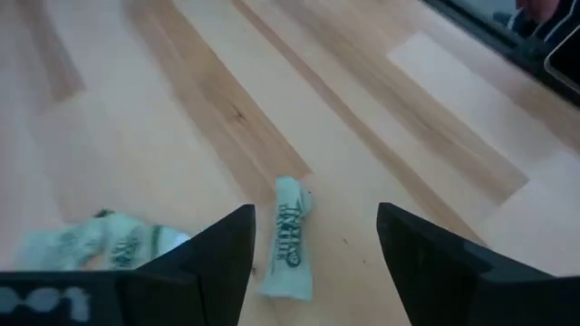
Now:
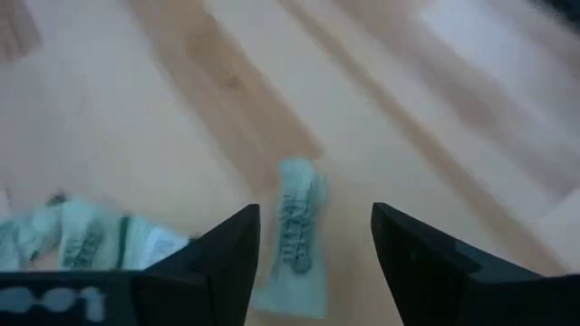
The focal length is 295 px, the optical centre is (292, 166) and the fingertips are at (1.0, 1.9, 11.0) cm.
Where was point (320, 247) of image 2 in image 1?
[308, 246]
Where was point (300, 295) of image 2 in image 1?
[293, 283]
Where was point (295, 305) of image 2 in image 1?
[289, 291]
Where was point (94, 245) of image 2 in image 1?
[133, 248]
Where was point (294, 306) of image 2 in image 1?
[288, 292]
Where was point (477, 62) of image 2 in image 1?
[436, 95]
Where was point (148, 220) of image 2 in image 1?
[174, 228]
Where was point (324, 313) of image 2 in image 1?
[312, 298]
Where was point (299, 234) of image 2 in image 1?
[291, 235]
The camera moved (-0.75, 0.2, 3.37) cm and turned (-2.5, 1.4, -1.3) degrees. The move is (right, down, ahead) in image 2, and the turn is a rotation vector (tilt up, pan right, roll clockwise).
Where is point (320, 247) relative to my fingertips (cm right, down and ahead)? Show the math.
Match in image 1: (308, 246)
Lens distortion: small
Without the rotation = (308, 246) rotated by (2.5, -1.4, 1.3) degrees = (299, 233)
Parallax in x = 299 - 320 = -21 px
Pixels from centre = 299 - 292 = 7 px
Depth = (focal length * move right - pixels from centre * move ahead) / parallax = (295 * (-0.75) - 7 * 3.37) / (-21) = (-221.25 - 23.59) / (-21) = -244.84 / (-21) = 11.7 cm
Right of the camera = (x - centre x) * depth / focal length = (320 - 292) * 11.7 / 295 = 1.1 cm
Down from the camera = (y - centre y) * depth / focal length = (247 - 166) * 11.7 / 295 = 3.2 cm
Offset = (right, down, depth) - fingertips = (1.1, 3.2, 11.7) - (1.0, 1.9, 11.0) = (0.1, 1.3, 0.7) cm
Would closing now pinch that exact spot? maybe
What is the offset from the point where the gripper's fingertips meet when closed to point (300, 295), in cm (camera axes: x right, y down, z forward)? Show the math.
Match in image 1: (293, 283)
Lens distortion: small
Without the rotation = (293, 283) rotated by (2.5, -1.4, 1.3) degrees = (283, 268)
Parallax in y = 268 - 295 = -27 px
Pixels from centre = 268 - 166 = 102 px
Depth = (focal length * move down - pixels from centre * move ahead) / parallax = (295 * 0.2 - 102 * 3.37) / (-27) = (59 - 343.74) / (-27) = -284.74 / (-27) = 10.5 cm
Right of the camera = (x - centre x) * depth / focal length = (300 - 292) * 10.5 / 295 = 0.3 cm
Down from the camera = (y - centre y) * depth / focal length = (295 - 166) * 10.5 / 295 = 4.6 cm
Offset = (right, down, depth) - fingertips = (0.3, 4.6, 10.5) - (1.0, 1.9, 11.0) = (-0.7, 2.7, -0.5) cm
Would closing now pinch that exact spot? no
